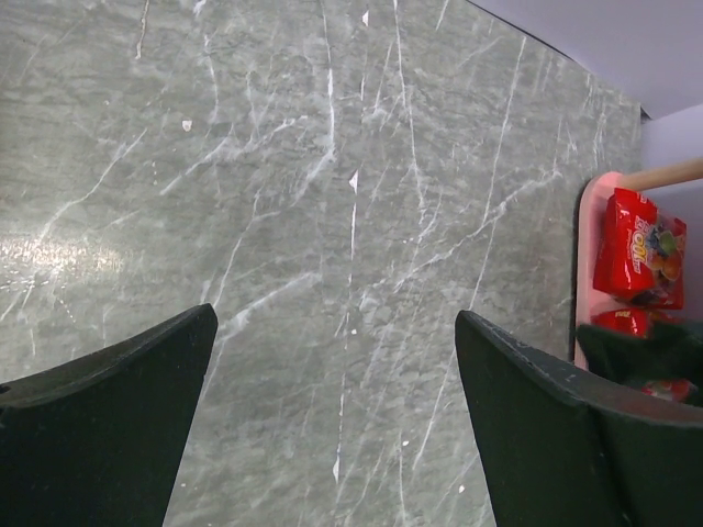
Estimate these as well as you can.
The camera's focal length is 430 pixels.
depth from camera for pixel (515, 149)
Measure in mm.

607

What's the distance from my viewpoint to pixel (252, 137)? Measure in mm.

416

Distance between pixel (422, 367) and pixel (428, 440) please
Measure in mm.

86

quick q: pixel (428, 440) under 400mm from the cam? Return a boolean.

false

